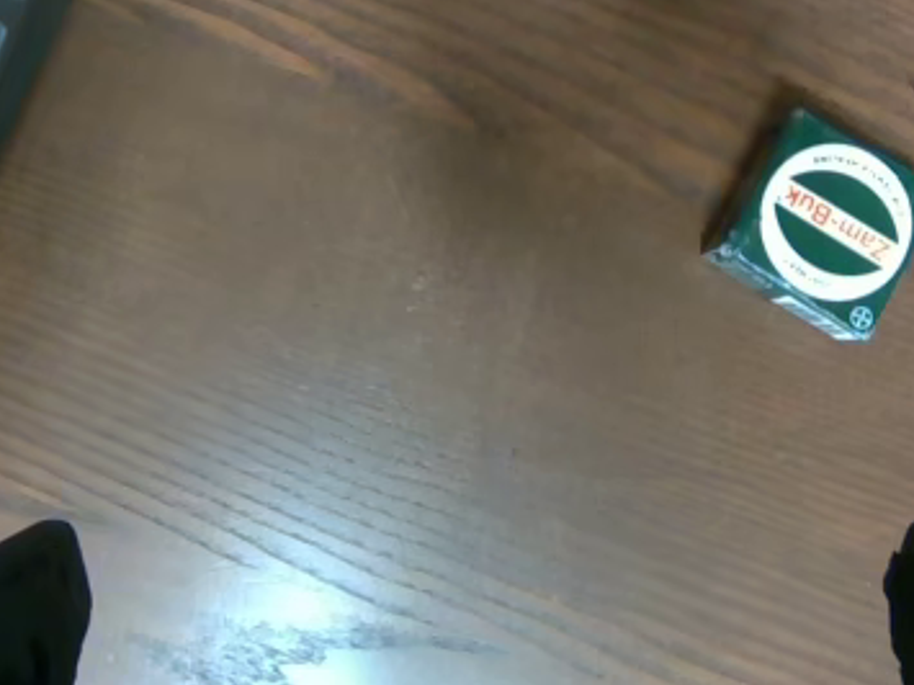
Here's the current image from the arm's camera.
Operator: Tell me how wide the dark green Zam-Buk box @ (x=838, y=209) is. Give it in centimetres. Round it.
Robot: 6
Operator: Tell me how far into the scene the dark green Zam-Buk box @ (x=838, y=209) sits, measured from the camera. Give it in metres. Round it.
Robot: 0.30
